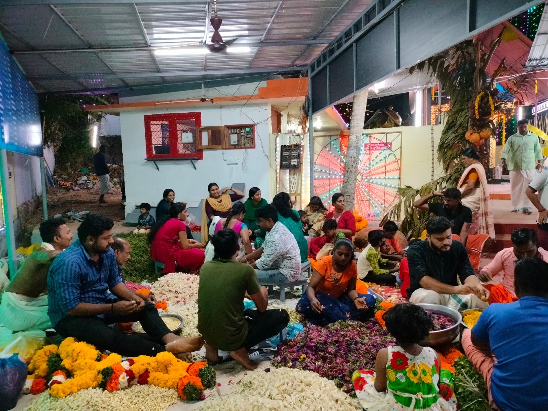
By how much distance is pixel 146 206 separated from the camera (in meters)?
8.45

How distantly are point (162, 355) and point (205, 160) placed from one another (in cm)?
863

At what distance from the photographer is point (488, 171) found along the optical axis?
9.80 m

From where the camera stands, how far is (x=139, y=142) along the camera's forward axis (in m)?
11.7

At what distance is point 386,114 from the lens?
615 inches

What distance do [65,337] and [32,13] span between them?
5470 millimetres

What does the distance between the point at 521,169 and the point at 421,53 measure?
17.1 ft

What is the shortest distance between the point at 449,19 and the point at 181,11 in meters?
4.25

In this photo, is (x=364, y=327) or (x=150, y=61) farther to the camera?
(x=150, y=61)

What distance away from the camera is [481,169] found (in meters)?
5.93

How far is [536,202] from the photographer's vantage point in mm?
6066

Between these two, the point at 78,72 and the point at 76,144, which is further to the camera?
the point at 76,144

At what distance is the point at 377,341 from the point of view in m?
3.59

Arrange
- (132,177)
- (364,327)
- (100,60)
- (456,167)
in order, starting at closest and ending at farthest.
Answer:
1. (364,327)
2. (456,167)
3. (100,60)
4. (132,177)

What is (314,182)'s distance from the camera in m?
11.3

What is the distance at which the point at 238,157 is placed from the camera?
446 inches

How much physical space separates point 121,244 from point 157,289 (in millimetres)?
1497

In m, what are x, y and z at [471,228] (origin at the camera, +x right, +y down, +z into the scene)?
(3.13, 0.36, 6.17)

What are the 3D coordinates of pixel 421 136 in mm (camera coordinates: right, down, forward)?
(4471, -2098, 11781)

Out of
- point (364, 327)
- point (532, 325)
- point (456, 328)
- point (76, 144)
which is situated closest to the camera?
point (532, 325)

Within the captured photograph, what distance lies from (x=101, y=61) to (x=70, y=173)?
11613mm

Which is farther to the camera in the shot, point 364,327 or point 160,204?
point 160,204

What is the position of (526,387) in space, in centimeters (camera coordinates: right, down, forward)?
(142, 102, 219)
